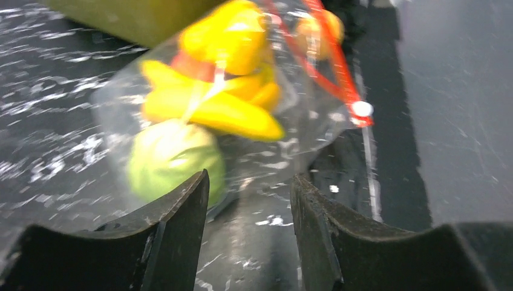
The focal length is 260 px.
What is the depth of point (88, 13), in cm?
36.3
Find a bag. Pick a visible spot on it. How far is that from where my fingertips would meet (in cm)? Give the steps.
Where the fingertips would meet: at (248, 181), depth ≈ 14.9 cm
Bag: at (236, 99), depth ≈ 24.8 cm
Ahead = object depth - fingertip depth = 24.8 - 14.9 = 9.9 cm
Right of the fingertips ≈ -1.3 cm
Down from the fingertips ≈ -6.4 cm
Straight-line distance = sqrt(ahead^2 + right^2 + down^2) = sqrt(9.9^2 + (-1.3)^2 + (-6.4)^2) = 11.9 cm
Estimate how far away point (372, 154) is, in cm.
29.5
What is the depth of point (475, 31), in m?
0.34
